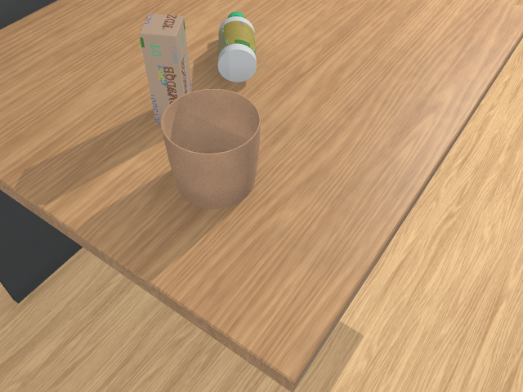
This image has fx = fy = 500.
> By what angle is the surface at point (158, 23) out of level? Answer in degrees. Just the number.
0
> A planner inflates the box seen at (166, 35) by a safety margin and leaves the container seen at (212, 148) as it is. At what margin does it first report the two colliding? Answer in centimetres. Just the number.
5.2
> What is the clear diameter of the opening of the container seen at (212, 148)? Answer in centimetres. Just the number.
11.0
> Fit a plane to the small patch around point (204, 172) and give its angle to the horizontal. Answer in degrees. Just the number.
88
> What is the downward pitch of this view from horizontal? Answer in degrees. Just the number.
50
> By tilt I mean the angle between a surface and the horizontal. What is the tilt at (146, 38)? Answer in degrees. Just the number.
89
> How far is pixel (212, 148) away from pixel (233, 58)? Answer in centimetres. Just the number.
16.1
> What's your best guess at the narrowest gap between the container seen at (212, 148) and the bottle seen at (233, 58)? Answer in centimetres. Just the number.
14.9
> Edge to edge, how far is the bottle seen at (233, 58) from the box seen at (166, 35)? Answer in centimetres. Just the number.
6.7
